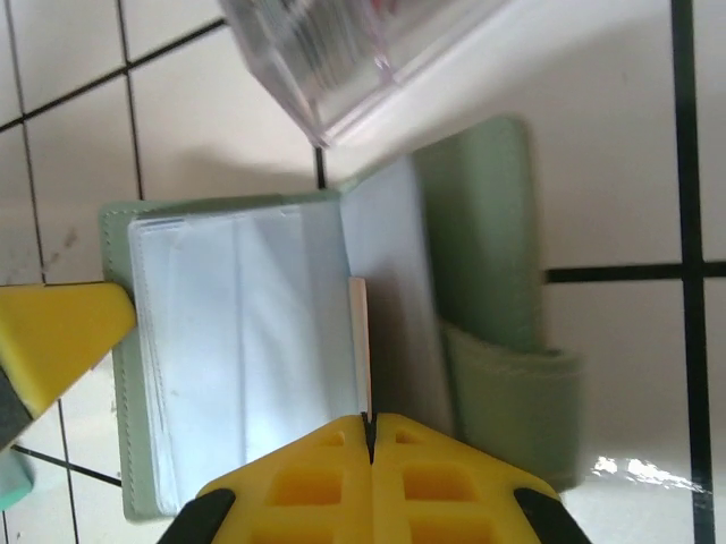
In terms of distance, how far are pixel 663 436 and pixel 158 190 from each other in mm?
198

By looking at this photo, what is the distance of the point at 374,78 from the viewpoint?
0.136 metres

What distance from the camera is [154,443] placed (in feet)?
0.469

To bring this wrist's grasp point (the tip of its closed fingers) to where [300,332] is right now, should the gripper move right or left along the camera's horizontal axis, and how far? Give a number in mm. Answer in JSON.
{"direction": "left", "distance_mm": 23}

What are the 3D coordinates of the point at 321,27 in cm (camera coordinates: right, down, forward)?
(-0.9, -5.6, 9.9)

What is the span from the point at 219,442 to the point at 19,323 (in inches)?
2.60

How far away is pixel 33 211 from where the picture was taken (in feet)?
0.831

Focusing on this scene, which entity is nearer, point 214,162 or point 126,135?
point 214,162

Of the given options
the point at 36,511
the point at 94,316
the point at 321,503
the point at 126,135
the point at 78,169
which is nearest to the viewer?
the point at 321,503

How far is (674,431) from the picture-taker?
0.105m

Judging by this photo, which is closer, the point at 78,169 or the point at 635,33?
the point at 635,33

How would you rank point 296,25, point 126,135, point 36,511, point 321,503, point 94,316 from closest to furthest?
point 321,503 → point 296,25 → point 94,316 → point 126,135 → point 36,511

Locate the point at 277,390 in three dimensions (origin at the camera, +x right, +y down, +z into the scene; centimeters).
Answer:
(-2.8, 3.7, 14.7)

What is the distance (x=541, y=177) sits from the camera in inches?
4.51

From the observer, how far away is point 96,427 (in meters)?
0.240

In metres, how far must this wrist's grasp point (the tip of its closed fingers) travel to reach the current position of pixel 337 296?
0.065

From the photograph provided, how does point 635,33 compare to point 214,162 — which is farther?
point 214,162

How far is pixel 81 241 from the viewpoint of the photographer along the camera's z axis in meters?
0.230

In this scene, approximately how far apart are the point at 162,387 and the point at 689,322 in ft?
0.485

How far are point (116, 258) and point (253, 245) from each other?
0.149 ft

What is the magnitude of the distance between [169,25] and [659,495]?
0.749 feet

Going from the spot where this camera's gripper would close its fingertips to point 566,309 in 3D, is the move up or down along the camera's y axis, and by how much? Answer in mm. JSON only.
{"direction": "up", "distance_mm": 26}

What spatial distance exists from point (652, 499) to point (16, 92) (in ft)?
1.115

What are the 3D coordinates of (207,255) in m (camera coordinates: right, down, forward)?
(-0.049, -0.007, 0.142)

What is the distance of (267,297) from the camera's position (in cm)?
14.6

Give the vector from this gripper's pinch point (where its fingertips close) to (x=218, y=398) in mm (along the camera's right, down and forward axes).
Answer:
(-49, 5, 51)

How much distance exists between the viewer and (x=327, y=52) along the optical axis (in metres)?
0.112
